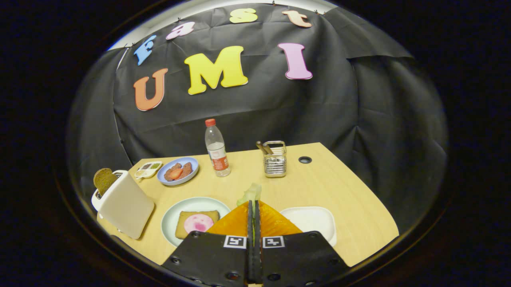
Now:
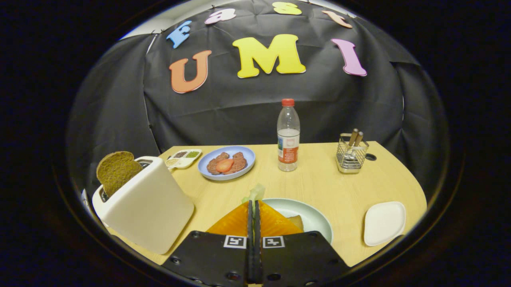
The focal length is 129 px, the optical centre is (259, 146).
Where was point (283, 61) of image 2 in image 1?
[227, 75]
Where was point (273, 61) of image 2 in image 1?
[218, 76]
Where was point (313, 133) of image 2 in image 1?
[257, 140]
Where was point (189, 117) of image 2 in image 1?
[152, 132]
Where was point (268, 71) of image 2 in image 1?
[214, 87]
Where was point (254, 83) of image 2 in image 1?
[202, 98]
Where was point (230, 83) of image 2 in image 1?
[183, 100]
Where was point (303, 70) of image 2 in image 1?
[245, 81]
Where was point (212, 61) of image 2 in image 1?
[168, 79]
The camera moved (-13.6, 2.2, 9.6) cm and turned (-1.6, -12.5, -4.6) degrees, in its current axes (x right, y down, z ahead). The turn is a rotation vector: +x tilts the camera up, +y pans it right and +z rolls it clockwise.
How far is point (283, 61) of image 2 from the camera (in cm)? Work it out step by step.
In image 1: (227, 75)
Lens distortion: too large to triangulate
Depth by eye ≈ 51.6 cm
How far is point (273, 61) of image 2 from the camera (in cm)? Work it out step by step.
In image 1: (218, 76)
Lens distortion: too large to triangulate
Depth by eye ≈ 52.3 cm
